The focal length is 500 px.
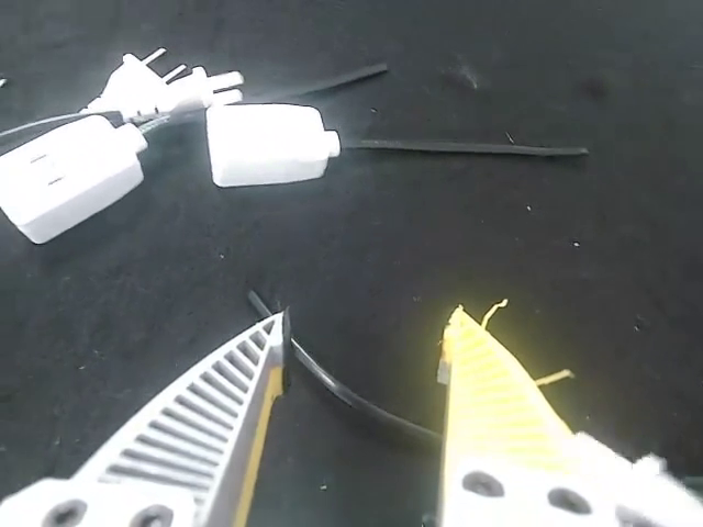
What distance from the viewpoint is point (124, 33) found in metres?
0.26

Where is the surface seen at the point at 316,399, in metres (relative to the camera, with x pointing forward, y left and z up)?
(0.191, 0.008, -0.055)

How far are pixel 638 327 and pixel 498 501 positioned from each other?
7.78 inches

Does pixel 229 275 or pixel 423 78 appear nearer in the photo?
pixel 229 275

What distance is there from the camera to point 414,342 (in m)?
0.21

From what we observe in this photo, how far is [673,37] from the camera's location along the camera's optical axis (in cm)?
33.5

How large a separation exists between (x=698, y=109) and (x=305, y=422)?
0.990 ft

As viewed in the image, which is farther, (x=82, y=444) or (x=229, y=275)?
(x=229, y=275)

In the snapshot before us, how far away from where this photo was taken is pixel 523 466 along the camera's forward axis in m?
0.07

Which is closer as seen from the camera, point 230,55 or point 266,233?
point 266,233

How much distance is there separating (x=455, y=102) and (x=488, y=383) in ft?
0.70

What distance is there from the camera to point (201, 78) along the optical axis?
8.99 inches

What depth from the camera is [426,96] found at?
0.27m

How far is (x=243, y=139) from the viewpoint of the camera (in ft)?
0.71

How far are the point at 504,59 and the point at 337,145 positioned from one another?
134 mm

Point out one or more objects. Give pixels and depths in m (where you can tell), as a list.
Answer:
- black cord (330, 387)
- loose plug (162, 85): 0.227 m
- socket (269, 143): 0.218 m

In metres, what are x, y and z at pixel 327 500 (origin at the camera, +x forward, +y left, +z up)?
(0.177, 0.004, -0.086)

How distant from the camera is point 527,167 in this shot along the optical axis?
0.26m
